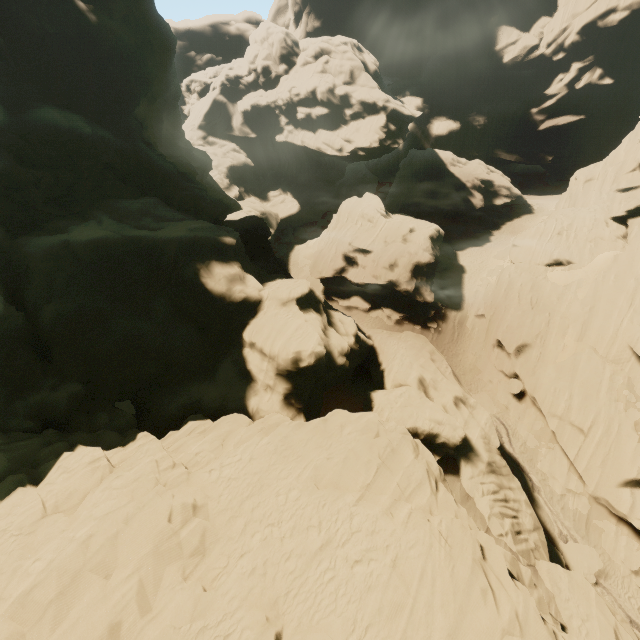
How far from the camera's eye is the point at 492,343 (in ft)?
104

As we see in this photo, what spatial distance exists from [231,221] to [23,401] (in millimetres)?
24074

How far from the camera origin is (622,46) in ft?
184

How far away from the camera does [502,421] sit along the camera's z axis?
2858cm

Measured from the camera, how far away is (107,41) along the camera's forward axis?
88.7 ft

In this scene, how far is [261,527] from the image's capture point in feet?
43.5

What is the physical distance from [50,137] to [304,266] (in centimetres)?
3026

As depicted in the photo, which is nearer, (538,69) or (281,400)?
(281,400)

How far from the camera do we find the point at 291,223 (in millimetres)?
54906

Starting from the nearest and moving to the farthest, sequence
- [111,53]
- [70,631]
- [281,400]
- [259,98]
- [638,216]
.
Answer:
[70,631] → [281,400] → [111,53] → [638,216] → [259,98]

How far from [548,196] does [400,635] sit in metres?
79.8

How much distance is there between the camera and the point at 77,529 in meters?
11.9

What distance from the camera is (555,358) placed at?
2797 centimetres

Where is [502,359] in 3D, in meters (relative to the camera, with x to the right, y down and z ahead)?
(17.57, 3.80, 30.81)

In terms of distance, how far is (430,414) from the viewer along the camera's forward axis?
2175 cm

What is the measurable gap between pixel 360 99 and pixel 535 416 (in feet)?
161

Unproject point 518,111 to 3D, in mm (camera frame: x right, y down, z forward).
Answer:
(41987, -44103, 67688)

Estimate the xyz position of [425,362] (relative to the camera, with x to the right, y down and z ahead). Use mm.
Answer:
(8963, 3611, 27188)

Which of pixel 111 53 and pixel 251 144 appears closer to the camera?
pixel 111 53

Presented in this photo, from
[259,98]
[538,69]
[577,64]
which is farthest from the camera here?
[538,69]

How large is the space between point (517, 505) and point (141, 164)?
40.8m

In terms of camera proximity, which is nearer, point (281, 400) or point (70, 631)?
point (70, 631)

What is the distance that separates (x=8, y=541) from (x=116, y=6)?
39934 millimetres
